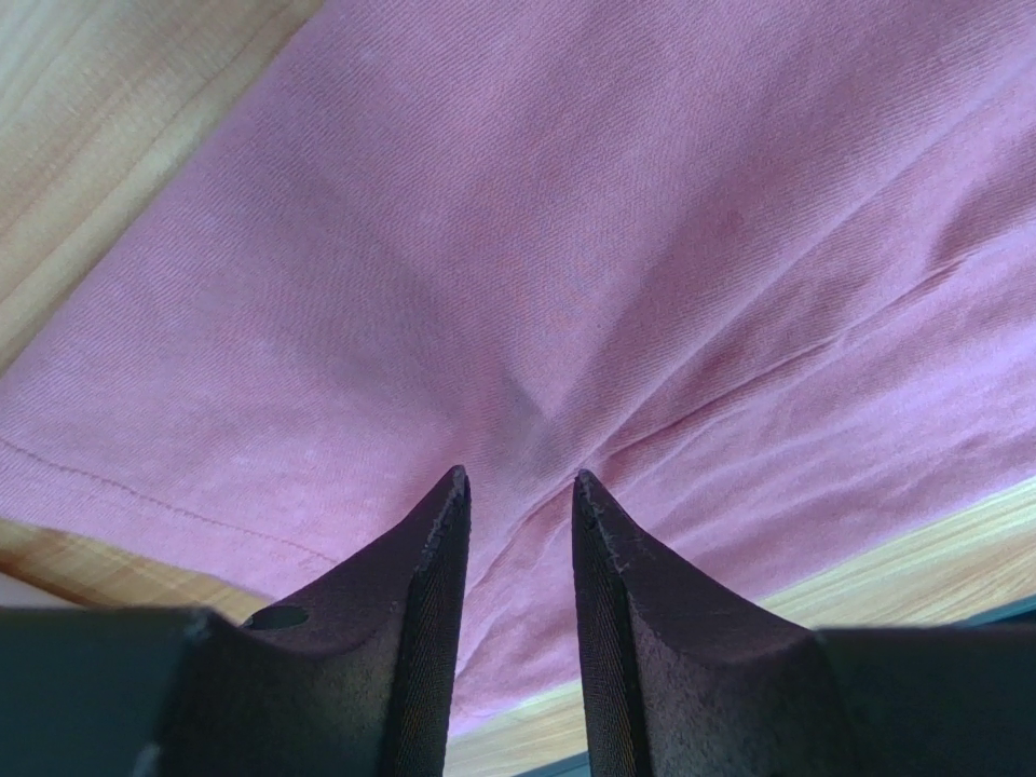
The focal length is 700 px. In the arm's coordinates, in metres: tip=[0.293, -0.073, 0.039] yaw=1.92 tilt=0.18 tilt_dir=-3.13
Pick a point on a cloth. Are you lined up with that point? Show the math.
Cloth: at (751, 255)
Spot straight below the gripper: (515, 413)
Error right in the image ≈ 0.046 m
Error up in the image ≈ 0.044 m
Image right, in the arm's axes = (cos(yaw), sin(yaw)) = (cos(1.92), sin(1.92)) = (-0.342, 0.940)
Image up, in the arm's axes = (-sin(yaw), cos(yaw)) = (-0.940, -0.342)
Move = error right · image right + error up · image up = 0.046 · (-0.342, 0.940) + 0.044 · (-0.940, -0.342) = (-0.057, 0.028) m
Target = tip + move = (0.293, -0.073) + (-0.057, 0.028) = (0.236, -0.045) m
Distance to move = √((-0.057)² + 0.028²) = 0.064 m
Lined up (within 0.02 m)? 0.064 ≥ 0.02, so no
